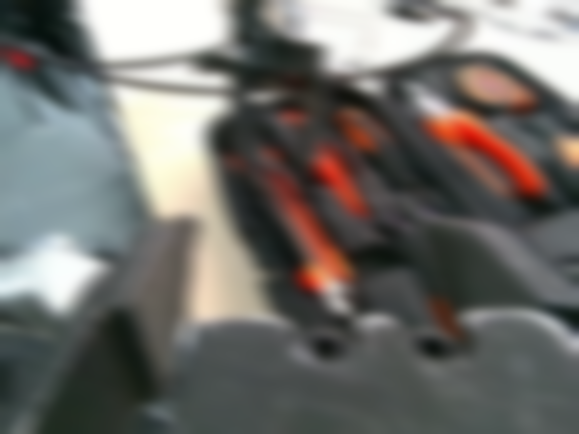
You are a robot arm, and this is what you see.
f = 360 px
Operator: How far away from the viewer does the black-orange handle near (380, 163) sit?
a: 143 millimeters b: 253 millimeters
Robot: b
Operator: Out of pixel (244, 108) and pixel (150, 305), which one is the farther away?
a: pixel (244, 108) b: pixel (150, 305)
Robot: a
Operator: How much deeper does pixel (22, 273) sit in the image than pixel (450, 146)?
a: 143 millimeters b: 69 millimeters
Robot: b
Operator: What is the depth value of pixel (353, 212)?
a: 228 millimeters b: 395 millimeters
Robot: a
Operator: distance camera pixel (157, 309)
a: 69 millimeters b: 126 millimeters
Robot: a
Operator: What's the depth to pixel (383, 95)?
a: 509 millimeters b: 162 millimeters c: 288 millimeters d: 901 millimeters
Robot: c
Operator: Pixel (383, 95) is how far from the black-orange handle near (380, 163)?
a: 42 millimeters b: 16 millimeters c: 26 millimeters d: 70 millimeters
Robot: d
